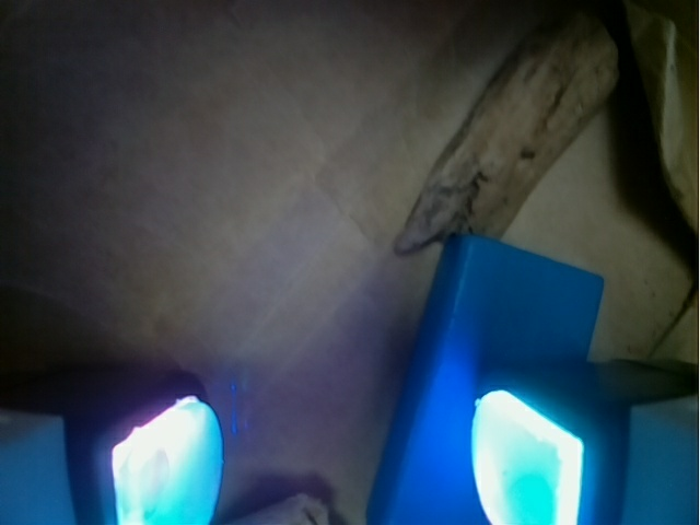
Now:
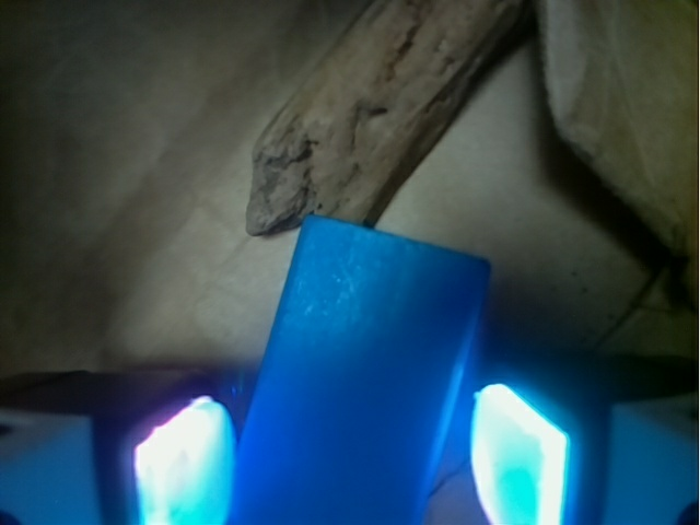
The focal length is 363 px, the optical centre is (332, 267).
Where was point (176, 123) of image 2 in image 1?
[333, 146]
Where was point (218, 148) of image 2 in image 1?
[365, 170]
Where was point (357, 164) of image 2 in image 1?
[506, 197]
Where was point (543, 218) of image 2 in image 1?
[622, 239]
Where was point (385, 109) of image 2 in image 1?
[533, 154]
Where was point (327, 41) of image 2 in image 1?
[462, 84]
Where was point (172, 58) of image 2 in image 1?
[338, 87]
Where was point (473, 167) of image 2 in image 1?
[571, 197]
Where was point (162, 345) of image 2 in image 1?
[308, 350]
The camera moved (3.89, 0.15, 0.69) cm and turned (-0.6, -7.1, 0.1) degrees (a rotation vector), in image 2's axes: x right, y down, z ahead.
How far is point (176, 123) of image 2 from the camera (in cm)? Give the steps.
In image 1: (333, 146)
Lens distortion: small
Without the rotation = (333, 146) rotated by (0.6, 7.1, -0.1) degrees = (378, 141)
Disparity in x = 378 - 176 = 202 px
Pixels from centre = 378 - 332 = 46 px
Depth = (focal length × move right - pixels from centre × move ahead) / disparity = (363 × 3.89 - 46 × 0.69) / 202 = (1412.07 - 31.74) / 202 = 1380.33 / 202 = 6.8 cm
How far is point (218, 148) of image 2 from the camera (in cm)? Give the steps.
In image 1: (365, 170)
Lens distortion: small
Without the rotation = (365, 170) rotated by (0.6, 7.1, -0.1) degrees = (411, 164)
Disparity in x = 411 - 218 = 193 px
Pixels from centre = 411 - 332 = 79 px
Depth = (focal length × move right - pixels from centre × move ahead) / disparity = (363 × 3.89 - 79 × 0.69) / 193 = (1412.07 - 54.51) / 193 = 1357.56 / 193 = 7.0 cm
